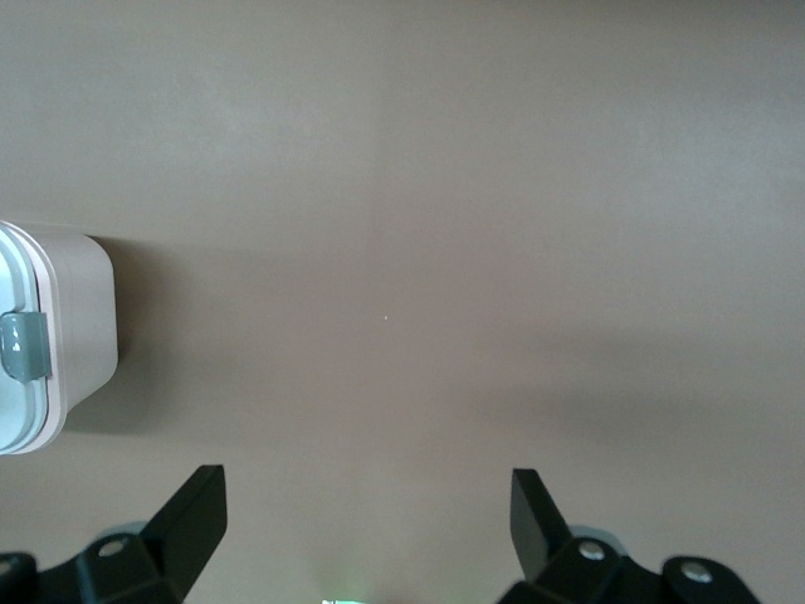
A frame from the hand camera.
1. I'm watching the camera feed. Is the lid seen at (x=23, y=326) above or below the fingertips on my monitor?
above
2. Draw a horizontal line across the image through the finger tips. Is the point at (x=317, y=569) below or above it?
below
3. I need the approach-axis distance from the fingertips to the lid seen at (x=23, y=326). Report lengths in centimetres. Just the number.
26.8
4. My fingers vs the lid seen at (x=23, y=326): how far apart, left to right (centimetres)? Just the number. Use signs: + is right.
-32.5
